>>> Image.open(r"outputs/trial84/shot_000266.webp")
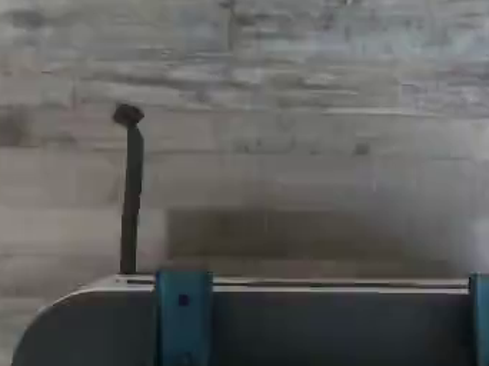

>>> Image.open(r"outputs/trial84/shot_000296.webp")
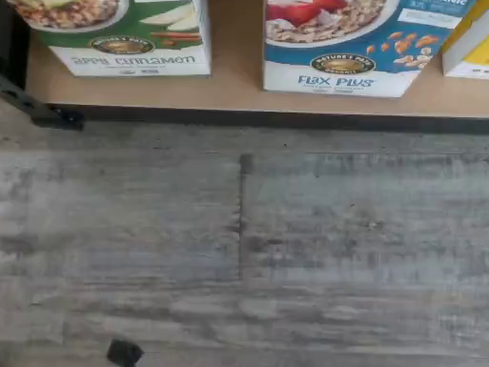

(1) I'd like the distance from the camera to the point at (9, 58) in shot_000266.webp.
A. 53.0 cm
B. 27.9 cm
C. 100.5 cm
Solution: C. 100.5 cm
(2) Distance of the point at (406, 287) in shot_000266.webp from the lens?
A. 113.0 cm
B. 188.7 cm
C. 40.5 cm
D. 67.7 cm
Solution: D. 67.7 cm
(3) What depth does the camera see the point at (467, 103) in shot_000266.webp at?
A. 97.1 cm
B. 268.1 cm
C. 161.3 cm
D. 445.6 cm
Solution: A. 97.1 cm
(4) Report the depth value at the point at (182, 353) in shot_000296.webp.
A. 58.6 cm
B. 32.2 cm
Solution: A. 58.6 cm
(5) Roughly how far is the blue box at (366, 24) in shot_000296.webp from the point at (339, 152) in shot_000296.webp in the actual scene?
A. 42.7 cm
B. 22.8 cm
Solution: B. 22.8 cm
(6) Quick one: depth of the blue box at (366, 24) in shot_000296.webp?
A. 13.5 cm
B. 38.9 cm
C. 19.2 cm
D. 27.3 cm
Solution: B. 38.9 cm
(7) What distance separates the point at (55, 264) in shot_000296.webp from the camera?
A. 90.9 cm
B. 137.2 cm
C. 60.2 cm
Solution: C. 60.2 cm
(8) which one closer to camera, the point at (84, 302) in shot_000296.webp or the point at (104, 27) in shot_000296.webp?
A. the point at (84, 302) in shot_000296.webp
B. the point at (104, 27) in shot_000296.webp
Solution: B. the point at (104, 27) in shot_000296.webp
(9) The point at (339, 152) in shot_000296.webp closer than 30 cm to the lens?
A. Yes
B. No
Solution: B. No
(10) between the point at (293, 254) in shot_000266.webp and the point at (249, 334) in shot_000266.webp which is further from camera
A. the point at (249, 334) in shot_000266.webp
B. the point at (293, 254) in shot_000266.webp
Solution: B. the point at (293, 254) in shot_000266.webp
